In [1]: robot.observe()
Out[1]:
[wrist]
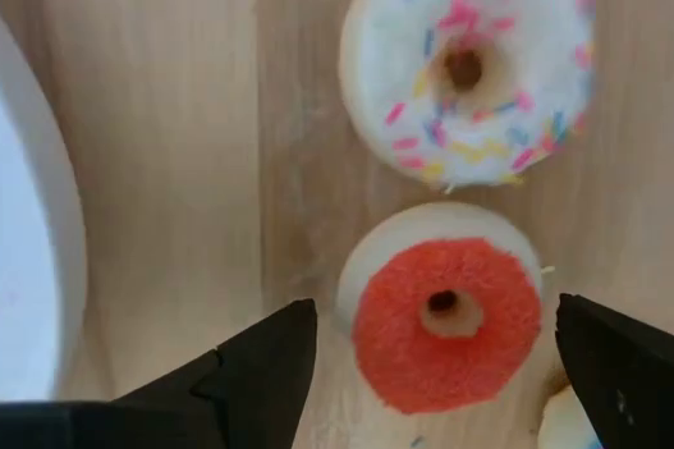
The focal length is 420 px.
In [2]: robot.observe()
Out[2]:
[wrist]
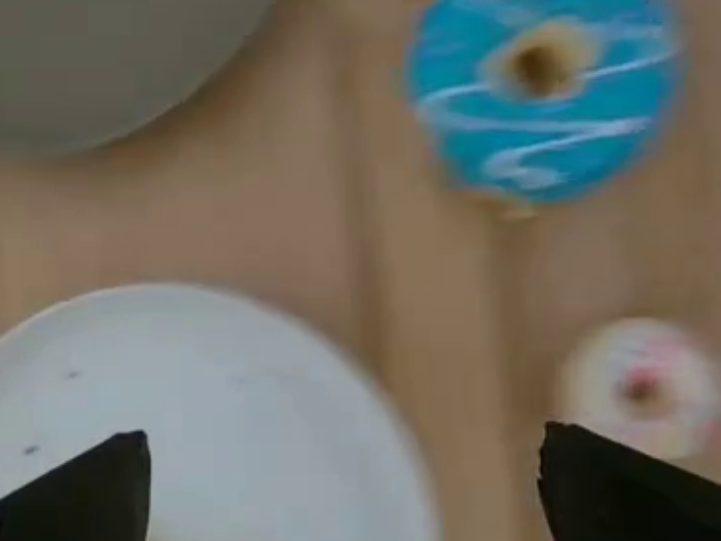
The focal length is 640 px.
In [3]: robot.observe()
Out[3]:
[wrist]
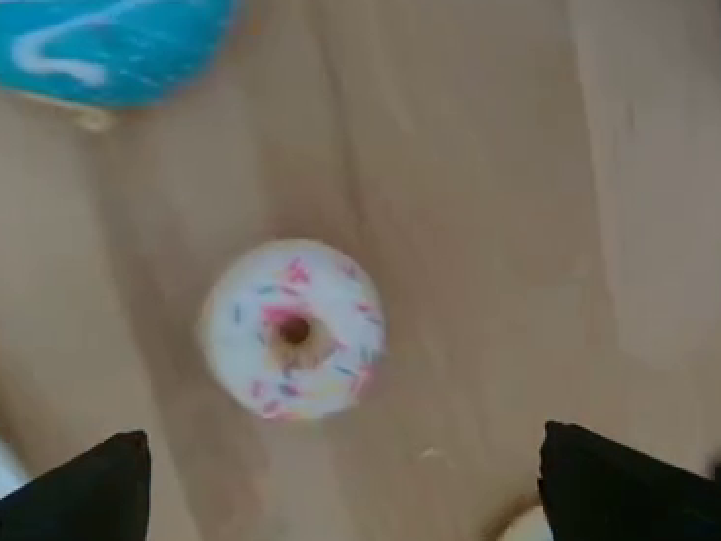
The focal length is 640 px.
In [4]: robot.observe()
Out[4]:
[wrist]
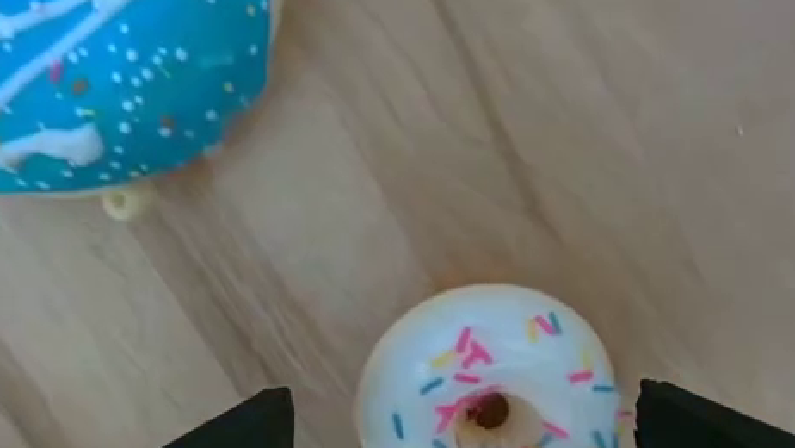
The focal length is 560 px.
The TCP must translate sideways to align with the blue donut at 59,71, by 0.06 m to the left.
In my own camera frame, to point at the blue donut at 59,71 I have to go up.
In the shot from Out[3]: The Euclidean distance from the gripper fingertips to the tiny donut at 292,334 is 0.07 m.
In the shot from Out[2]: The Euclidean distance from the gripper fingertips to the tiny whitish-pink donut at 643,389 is 0.16 m.
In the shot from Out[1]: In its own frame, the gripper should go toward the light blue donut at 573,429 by 0.04 m to the right and 0.04 m down.
